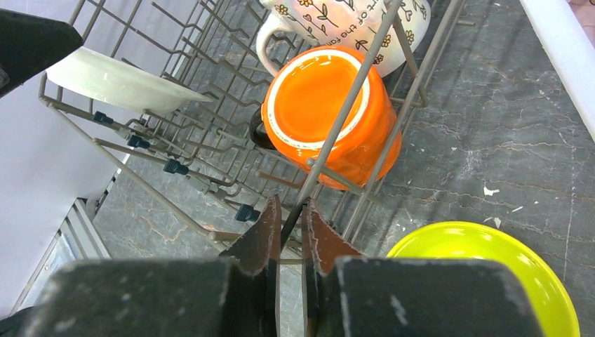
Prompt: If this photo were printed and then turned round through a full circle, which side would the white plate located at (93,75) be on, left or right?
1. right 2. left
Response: 2.

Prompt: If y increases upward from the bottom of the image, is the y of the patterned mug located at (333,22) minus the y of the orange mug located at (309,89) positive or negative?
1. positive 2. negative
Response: 1.

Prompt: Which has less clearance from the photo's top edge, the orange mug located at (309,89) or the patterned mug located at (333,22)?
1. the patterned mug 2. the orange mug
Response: 1.

